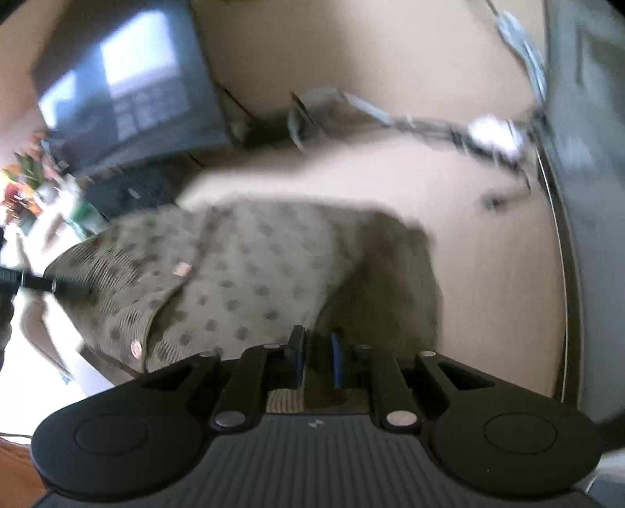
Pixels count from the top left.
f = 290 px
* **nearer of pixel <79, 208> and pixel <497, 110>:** pixel <497, 110>
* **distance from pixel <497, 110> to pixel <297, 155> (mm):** 320
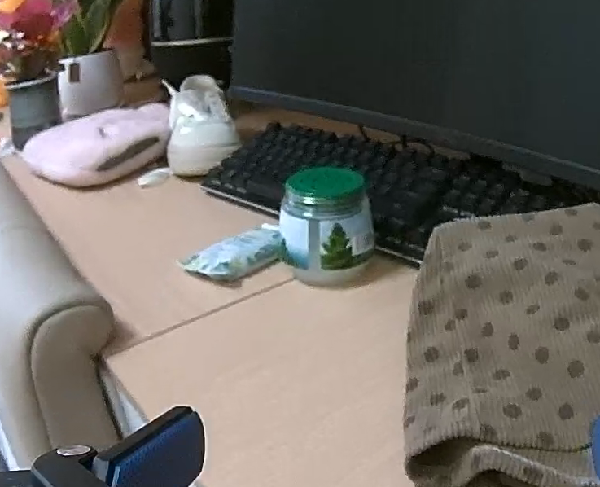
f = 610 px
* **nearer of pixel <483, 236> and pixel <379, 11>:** pixel <483, 236>
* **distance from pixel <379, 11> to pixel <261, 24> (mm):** 207
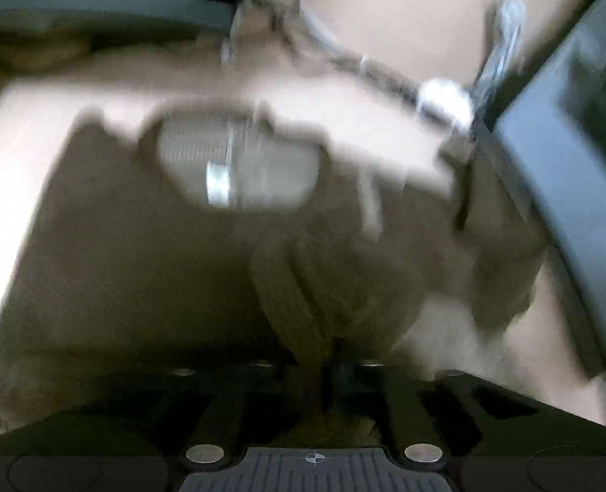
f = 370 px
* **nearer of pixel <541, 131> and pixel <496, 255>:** pixel <496, 255>
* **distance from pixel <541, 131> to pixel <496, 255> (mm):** 220
